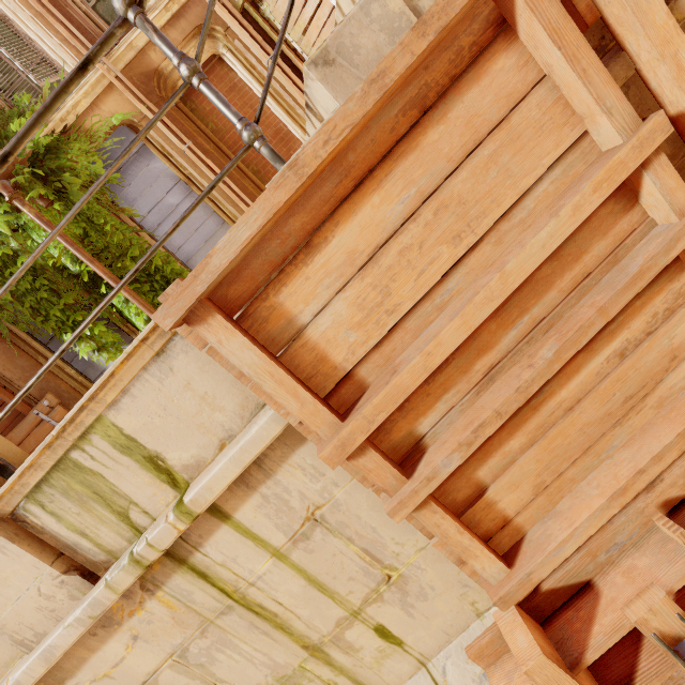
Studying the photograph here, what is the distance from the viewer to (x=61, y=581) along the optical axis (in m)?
1.75

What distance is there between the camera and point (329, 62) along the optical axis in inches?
58.2

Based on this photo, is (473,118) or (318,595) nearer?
(473,118)

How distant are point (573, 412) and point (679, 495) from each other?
0.65 m

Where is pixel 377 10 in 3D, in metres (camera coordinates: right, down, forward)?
(0.15, -1.41, 1.46)

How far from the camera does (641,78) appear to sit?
1.44 metres

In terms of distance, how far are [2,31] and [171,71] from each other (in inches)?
118

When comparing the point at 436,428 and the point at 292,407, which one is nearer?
the point at 292,407

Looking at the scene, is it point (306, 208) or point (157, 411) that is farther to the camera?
point (157, 411)

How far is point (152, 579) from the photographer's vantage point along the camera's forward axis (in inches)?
72.9

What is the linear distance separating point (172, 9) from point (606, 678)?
9642 millimetres

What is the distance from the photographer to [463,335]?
4.64 feet

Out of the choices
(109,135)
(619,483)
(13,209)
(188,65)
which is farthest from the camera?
(109,135)

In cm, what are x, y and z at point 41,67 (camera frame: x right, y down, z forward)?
(-531, -484, 604)

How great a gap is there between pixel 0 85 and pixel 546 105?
9.30 metres

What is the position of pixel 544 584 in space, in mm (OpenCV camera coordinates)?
(1026, 1232, 1741)

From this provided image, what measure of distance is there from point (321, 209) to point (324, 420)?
35.1 inches

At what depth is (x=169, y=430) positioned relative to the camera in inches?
66.9

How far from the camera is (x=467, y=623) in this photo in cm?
208

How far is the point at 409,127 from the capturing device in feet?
4.63

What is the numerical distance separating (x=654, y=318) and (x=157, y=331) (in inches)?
92.9

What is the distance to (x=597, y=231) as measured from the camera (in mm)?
1534

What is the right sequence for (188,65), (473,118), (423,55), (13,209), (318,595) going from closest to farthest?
(423,55) → (473,118) → (188,65) → (318,595) → (13,209)
